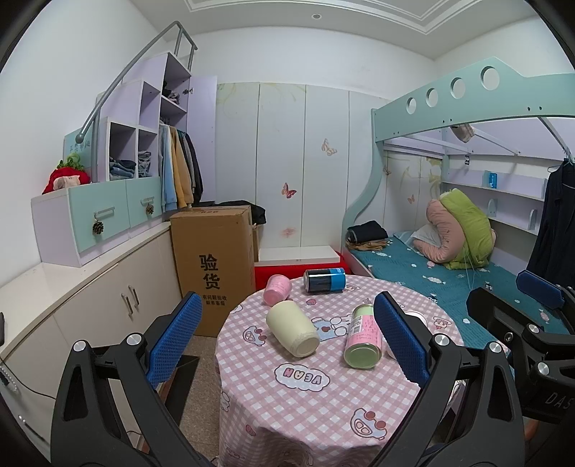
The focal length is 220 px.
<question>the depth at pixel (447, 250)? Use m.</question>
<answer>1.29 metres</answer>
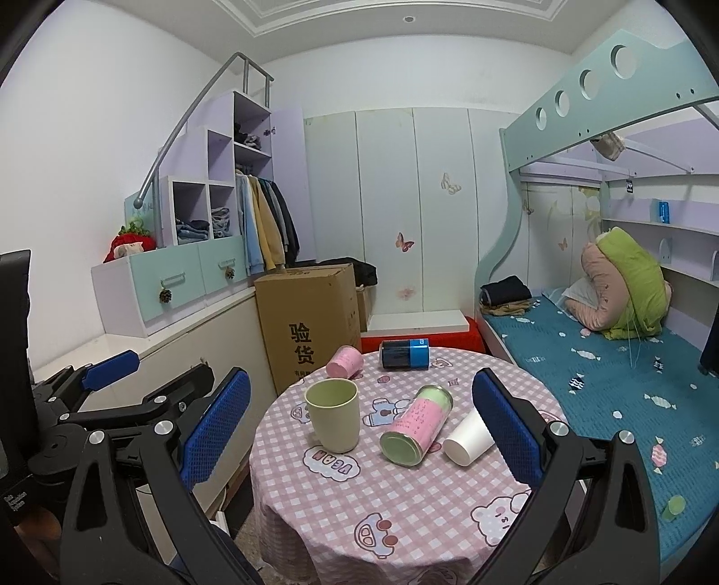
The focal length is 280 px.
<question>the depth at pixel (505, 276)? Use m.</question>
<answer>1.76 metres</answer>
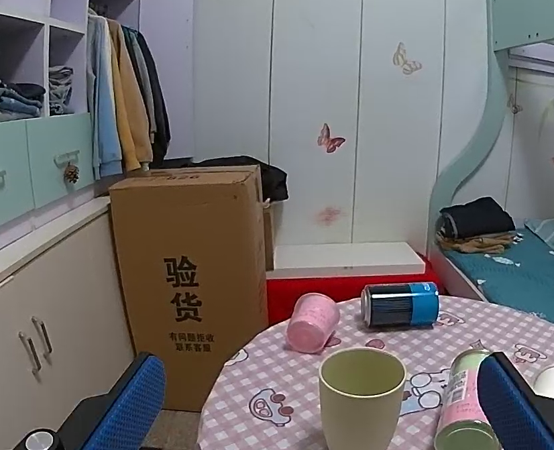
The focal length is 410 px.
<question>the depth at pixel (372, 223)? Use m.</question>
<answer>1.91 metres</answer>
